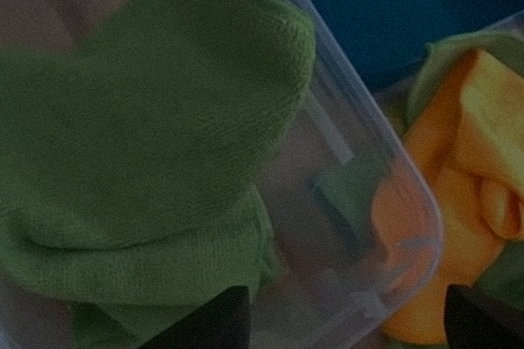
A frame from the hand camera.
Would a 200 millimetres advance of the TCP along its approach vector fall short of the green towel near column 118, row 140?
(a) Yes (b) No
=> (b)
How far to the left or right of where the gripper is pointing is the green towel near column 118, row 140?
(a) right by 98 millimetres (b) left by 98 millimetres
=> (b)
